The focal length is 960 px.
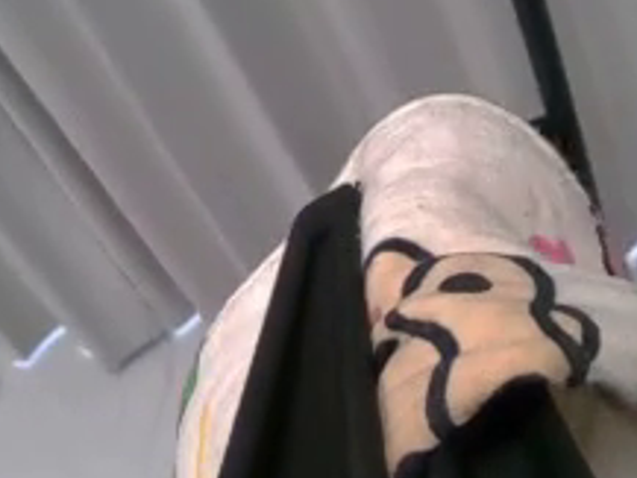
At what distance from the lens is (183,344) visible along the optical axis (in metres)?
1.836

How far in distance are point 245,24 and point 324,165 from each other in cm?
26.7

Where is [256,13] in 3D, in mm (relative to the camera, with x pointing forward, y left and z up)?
(1375, 93, 324)

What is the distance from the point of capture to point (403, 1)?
1317 millimetres

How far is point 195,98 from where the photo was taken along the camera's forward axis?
58.21 inches

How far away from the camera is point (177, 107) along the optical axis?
1.492 m

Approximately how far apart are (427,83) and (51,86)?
59.0 centimetres

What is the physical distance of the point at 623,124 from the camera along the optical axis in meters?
1.395

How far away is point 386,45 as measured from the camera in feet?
4.512

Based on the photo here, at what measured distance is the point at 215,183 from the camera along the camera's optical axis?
158.6cm

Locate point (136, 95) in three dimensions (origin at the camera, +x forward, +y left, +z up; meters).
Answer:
(1.481, 0.288, 0.223)

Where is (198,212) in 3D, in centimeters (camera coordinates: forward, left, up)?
(164.0, 21.2, 4.4)

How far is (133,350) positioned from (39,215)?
1.106 feet

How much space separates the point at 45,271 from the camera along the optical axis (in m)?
1.790

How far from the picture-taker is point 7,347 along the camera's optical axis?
2.028 m

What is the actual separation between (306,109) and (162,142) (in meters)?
0.244
